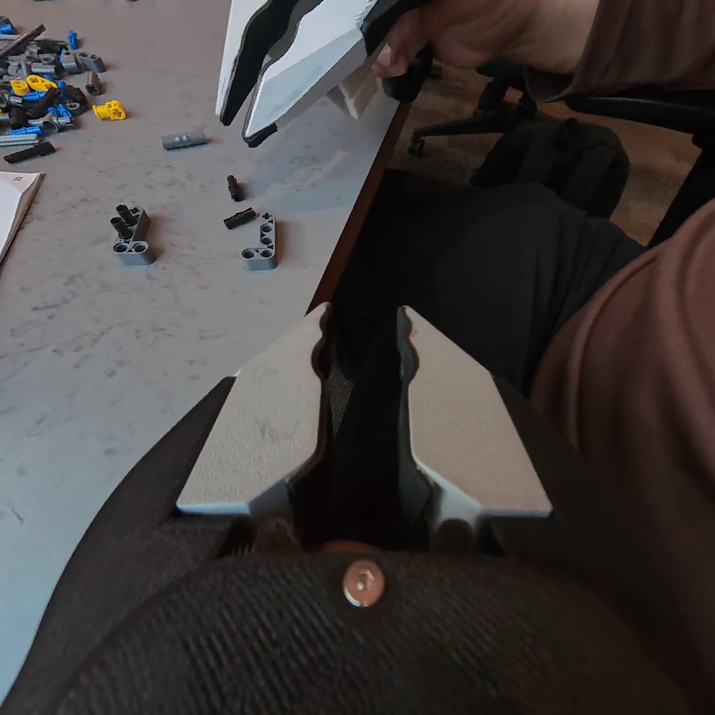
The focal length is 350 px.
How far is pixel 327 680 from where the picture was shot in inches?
1.71

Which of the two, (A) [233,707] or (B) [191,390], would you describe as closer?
(A) [233,707]

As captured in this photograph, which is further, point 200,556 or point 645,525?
point 645,525

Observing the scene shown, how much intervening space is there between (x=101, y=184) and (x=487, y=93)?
4.400 ft

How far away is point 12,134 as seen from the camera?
0.20 metres

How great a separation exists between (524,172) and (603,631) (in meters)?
0.81

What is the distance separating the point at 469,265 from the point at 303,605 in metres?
0.27

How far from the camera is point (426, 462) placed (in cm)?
7.2

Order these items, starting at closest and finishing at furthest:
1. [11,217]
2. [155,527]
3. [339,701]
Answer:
[339,701], [155,527], [11,217]

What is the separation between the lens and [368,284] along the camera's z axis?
0.25 m

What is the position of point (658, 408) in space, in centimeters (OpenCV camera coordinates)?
(13.1, 2.1, 14.7)

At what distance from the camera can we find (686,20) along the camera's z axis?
0.19 meters

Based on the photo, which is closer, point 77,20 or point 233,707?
point 233,707

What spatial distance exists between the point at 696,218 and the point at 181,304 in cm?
25.6

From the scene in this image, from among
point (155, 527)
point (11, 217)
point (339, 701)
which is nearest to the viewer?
point (339, 701)

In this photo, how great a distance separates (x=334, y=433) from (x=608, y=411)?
13.7 cm

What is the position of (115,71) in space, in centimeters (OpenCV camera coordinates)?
(-16.9, -20.1, 23.6)

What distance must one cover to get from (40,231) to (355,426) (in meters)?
0.18

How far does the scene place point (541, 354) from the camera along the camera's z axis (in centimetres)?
24.6

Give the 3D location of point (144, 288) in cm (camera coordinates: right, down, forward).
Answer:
(-9.6, -3.2, 15.8)

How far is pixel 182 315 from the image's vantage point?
152mm

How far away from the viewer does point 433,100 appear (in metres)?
1.42

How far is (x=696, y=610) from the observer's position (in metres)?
0.13
